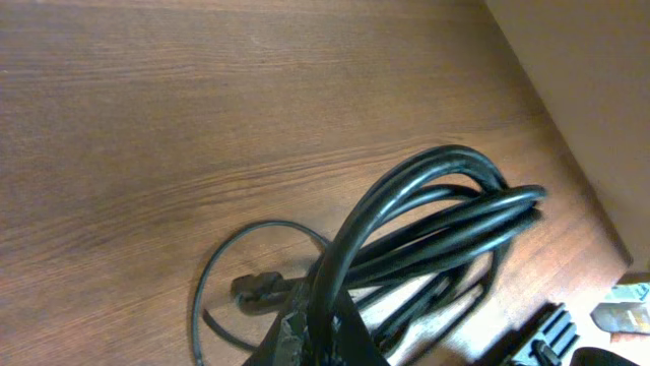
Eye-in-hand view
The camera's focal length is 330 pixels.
How far do you reckon the spot at pixel 61,346 is from the spot at pixel 520,24 in millimetres? 1036 millimeters
Range to the spot at pixel 520,24 in millimetres? 815 millimeters
Tell me the distance from the camera to the spot at pixel 624,44. (in millimetres) 672 millimeters
Estimate the distance between the camera and the spot at pixel 519,315. (in millimetres) 515 millimeters
the spot at pixel 63,344 further than 530 millimeters from cam
Yes or no? No
What's the distance from my viewpoint to the spot at pixel 73,201 in millimetres? 304 millimeters
Depth estimate for the spot at pixel 61,346, please. (in millimetres) 267 millimeters
